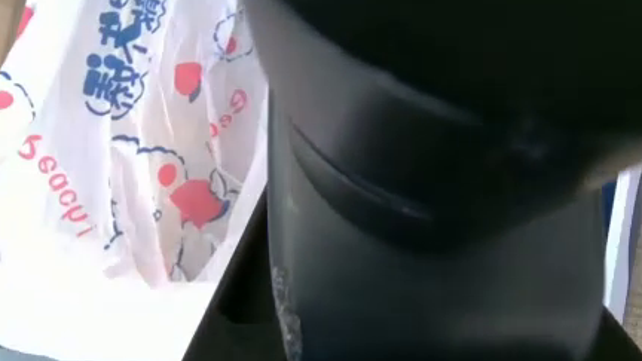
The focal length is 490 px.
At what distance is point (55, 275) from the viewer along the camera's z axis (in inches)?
11.72

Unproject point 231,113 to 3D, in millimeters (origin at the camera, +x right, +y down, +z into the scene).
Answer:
(-66, -49, 358)

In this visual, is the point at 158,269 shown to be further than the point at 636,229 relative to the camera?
Yes

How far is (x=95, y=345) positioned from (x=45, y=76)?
0.156 meters

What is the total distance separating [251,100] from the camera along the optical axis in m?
0.351

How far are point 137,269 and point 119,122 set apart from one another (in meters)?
0.102

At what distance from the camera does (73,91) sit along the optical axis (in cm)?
29.9

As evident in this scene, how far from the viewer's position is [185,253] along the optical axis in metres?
0.354

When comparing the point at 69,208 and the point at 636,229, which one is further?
the point at 69,208

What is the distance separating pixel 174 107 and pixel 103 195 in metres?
0.082

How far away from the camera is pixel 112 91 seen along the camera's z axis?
324mm

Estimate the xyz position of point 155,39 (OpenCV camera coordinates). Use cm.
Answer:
(-11.5, -9.8, 34.3)

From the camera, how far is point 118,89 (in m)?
0.327

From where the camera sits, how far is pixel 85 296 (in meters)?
0.305

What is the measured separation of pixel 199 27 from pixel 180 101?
56 millimetres

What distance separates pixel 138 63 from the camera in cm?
33.7

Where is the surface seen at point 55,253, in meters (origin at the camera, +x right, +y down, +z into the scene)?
(-0.164, 0.045, 0.301)

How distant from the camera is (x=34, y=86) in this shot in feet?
0.918

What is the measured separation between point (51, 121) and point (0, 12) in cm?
45.7

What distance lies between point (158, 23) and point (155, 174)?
107mm
